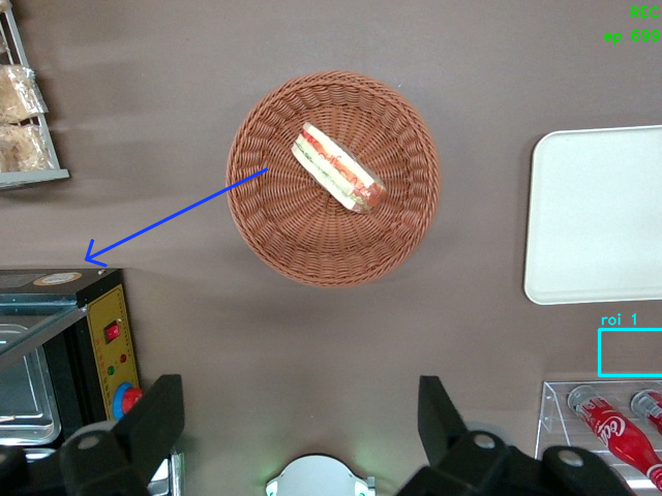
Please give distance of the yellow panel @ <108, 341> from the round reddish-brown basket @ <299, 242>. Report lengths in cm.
32.5 centimeters

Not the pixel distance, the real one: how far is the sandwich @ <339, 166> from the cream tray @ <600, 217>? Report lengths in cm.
41.7 centimeters

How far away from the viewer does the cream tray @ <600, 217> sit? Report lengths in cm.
60.6 centimeters

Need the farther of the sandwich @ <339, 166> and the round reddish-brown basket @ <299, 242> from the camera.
The round reddish-brown basket

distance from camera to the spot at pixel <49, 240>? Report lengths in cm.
64.1 centimeters

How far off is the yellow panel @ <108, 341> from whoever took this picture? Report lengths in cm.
60.2 centimeters

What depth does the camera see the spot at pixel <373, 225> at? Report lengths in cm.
60.6 centimeters

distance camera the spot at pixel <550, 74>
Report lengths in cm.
55.8 centimeters

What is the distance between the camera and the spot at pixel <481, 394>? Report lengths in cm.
69.1 centimeters

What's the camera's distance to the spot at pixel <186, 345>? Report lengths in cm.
68.2 centimeters

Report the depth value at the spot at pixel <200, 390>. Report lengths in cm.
70.3 centimeters

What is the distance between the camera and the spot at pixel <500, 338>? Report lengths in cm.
66.3 centimeters

